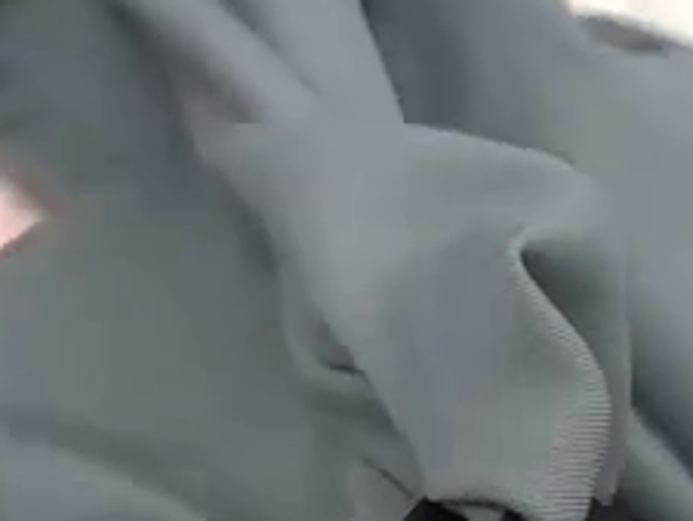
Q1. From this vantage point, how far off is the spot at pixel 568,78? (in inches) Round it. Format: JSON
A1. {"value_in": 12}

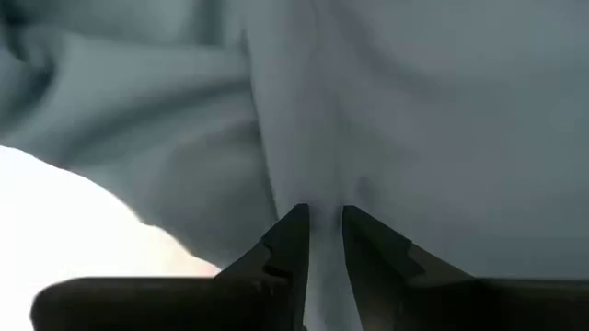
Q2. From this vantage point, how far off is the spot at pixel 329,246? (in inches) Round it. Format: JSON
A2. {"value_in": 5}

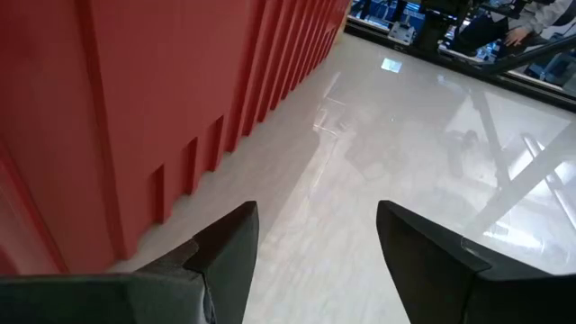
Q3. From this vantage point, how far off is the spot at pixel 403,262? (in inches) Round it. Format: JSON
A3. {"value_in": 3}

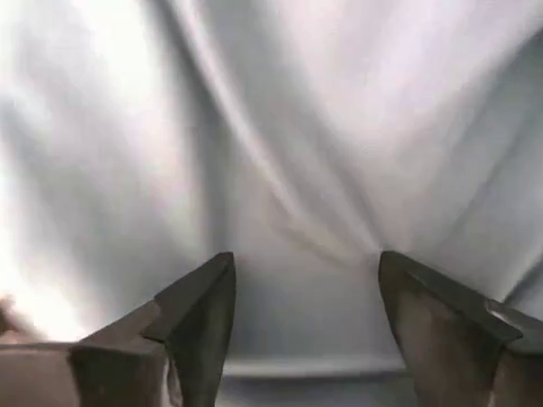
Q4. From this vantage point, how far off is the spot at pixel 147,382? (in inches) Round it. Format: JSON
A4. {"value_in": 2}

